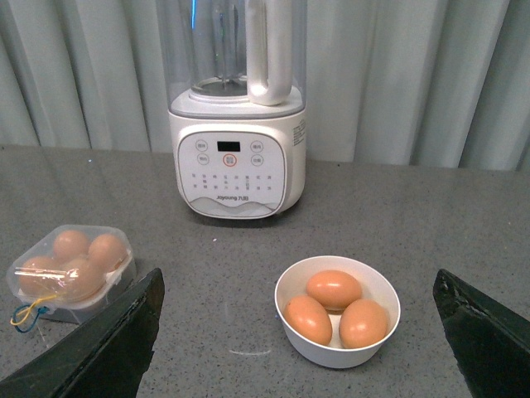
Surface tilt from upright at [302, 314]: 75°
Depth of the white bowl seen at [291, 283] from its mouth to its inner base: 3.8 cm
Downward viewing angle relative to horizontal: 30°
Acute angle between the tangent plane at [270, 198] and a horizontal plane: 90°
